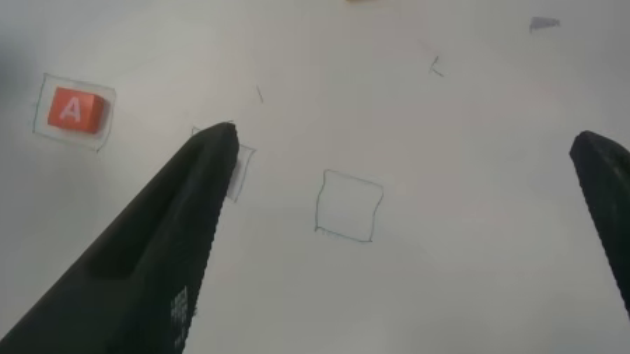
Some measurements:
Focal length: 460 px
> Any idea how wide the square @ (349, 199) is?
0.047 m.
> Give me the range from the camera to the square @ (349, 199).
0.367 m.
